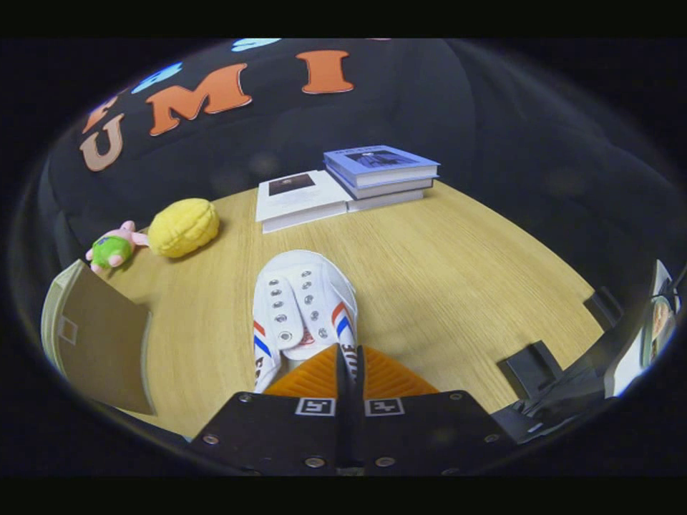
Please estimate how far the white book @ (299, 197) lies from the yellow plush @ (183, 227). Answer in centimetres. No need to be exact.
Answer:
Measured point to point, the white book @ (299, 197) and the yellow plush @ (183, 227) are 24 cm apart.
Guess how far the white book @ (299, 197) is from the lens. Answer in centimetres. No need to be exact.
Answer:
The z-distance from the camera to the white book @ (299, 197) is 46 cm.
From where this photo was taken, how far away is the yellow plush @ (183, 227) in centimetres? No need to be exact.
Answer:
In camera coordinates, the yellow plush @ (183, 227) has a depth of 34 cm.
